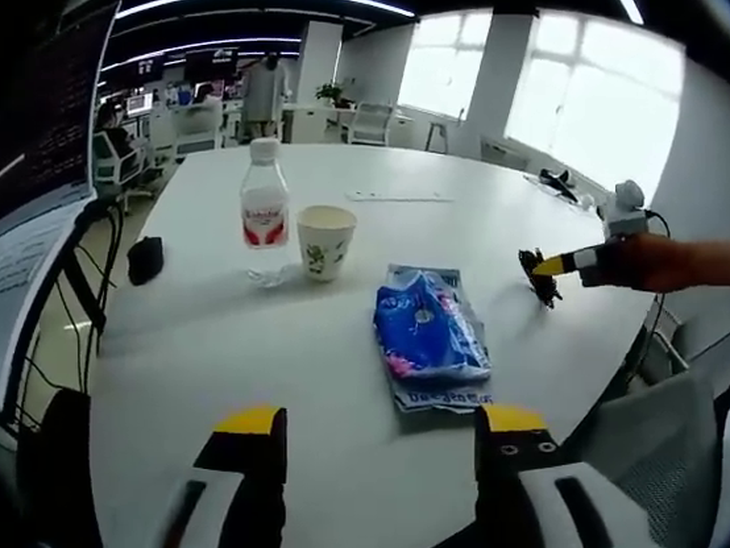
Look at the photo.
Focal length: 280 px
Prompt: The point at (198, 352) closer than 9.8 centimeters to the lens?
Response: no

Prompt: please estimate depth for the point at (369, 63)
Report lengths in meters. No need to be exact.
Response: 4.55 meters from the camera.

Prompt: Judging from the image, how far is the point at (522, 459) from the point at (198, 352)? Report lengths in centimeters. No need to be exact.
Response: Straight line: 29 centimeters.

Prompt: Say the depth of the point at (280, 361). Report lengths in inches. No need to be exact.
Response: Estimated at 10 inches.

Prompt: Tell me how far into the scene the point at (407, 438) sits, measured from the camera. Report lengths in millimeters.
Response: That's 208 millimeters.

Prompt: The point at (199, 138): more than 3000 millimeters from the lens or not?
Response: no

